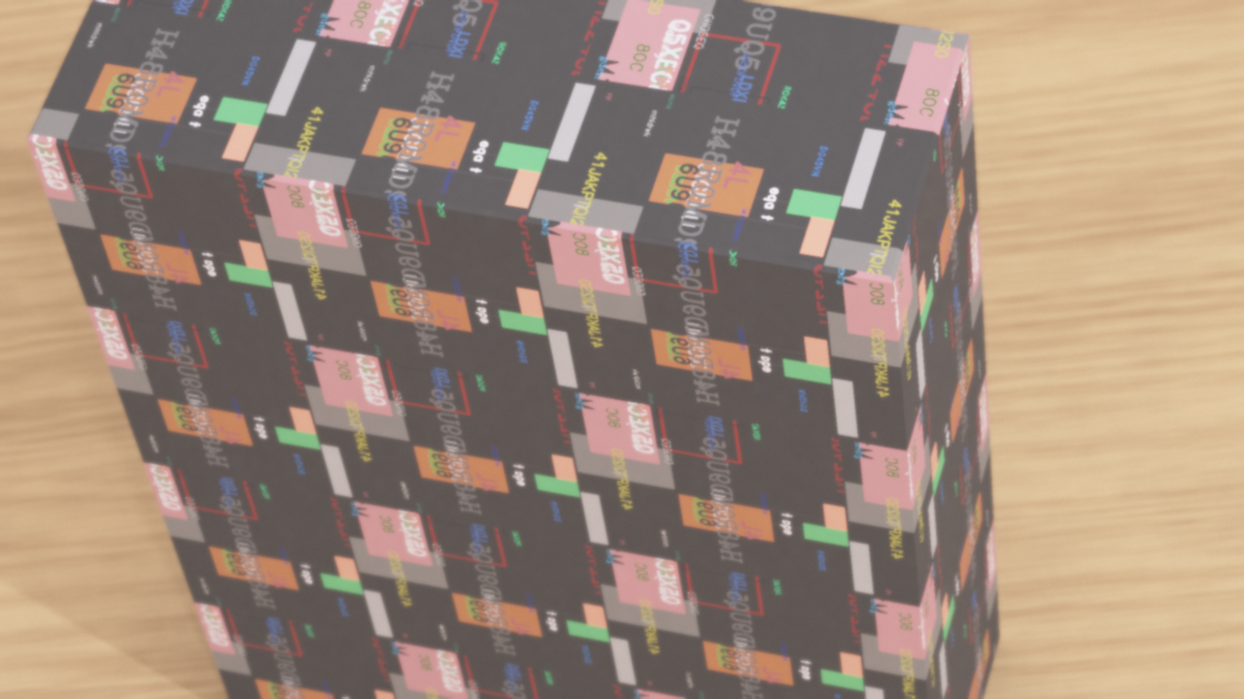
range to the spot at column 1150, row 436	87cm
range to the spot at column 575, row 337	70cm
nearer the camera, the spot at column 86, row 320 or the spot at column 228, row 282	the spot at column 228, row 282
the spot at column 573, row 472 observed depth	73cm
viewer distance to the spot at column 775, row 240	66cm
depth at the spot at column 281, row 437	75cm
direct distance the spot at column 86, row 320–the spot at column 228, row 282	22cm
